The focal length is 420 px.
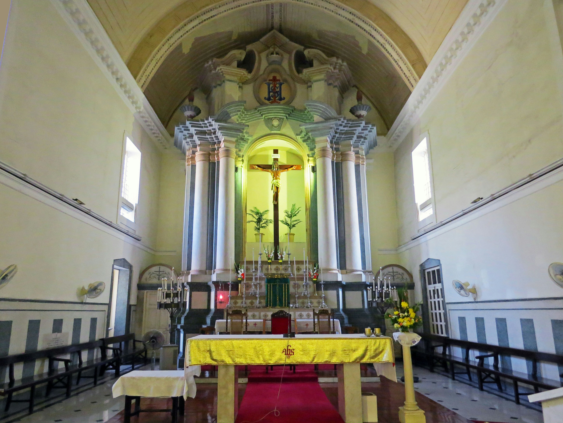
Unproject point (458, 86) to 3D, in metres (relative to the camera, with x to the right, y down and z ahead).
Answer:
(4.27, -3.01, 10.04)

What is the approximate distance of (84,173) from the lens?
31.4 ft

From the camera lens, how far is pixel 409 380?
587cm

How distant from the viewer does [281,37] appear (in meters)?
15.1

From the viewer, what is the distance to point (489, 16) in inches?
340

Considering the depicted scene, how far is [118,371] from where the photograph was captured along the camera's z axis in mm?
9906

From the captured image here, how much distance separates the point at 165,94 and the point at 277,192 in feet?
18.6

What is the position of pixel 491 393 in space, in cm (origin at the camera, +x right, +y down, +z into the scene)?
(383, 332, 759)

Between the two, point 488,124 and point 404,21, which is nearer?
point 488,124

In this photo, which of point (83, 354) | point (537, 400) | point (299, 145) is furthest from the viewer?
point (299, 145)

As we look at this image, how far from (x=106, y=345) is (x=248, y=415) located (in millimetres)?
5796

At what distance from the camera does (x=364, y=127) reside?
553 inches

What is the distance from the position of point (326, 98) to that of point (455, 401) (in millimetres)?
10335

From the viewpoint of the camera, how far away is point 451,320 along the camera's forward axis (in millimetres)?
10650

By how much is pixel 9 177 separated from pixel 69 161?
208 centimetres

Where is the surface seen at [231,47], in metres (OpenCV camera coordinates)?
(-1.87, -6.17, 15.63)

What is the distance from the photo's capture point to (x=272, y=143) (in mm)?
15491

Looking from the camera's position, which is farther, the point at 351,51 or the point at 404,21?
the point at 351,51

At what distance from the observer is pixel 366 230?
14.1 metres

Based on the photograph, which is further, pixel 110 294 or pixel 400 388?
pixel 110 294

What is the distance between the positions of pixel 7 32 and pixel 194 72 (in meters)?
9.05

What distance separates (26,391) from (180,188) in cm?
891

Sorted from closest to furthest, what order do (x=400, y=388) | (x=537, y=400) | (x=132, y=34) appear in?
(x=537, y=400) < (x=400, y=388) < (x=132, y=34)
